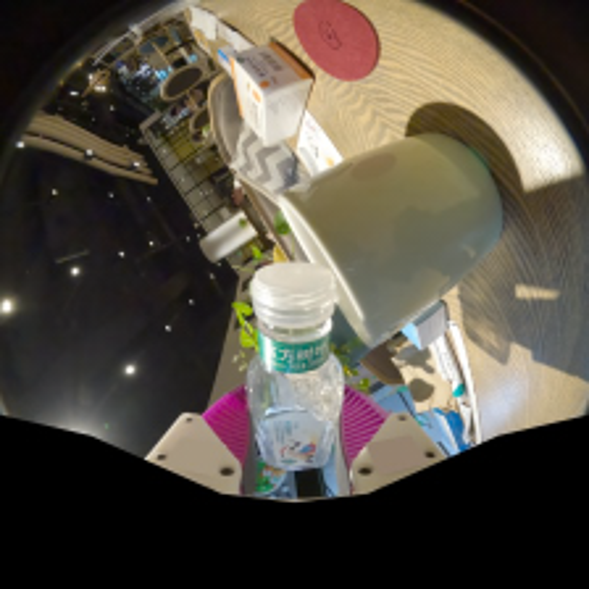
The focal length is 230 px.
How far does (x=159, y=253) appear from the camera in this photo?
4.033 meters

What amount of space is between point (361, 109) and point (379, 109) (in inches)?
0.91

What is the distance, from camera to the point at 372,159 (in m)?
0.079

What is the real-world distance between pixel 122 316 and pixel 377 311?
3332 mm

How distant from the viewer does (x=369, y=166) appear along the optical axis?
7.6 cm

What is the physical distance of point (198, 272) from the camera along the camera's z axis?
5147mm

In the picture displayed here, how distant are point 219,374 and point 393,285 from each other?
3.010 m

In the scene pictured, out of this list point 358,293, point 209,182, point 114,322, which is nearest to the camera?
point 358,293

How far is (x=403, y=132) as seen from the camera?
107 millimetres

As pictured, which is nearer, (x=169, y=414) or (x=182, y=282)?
(x=169, y=414)

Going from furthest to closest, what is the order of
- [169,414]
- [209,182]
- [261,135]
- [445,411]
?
[209,182] > [169,414] > [445,411] > [261,135]

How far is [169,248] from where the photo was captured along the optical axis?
4395 millimetres

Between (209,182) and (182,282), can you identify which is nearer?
(182,282)

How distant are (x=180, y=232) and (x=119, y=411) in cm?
483.6

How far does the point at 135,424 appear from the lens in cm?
163.1

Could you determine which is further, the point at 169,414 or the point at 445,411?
the point at 169,414

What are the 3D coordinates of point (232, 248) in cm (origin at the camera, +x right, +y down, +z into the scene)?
(-140.3, -102.2, 500.3)

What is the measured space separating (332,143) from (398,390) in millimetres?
1581

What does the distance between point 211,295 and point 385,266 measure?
536.0 cm

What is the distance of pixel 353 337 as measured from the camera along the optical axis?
0.319 m

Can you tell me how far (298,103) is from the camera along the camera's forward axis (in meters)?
0.176

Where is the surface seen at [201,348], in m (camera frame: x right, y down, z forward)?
(-1.456, 0.849, 3.300)

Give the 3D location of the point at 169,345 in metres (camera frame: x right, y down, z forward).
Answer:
(-1.825, 0.758, 2.935)
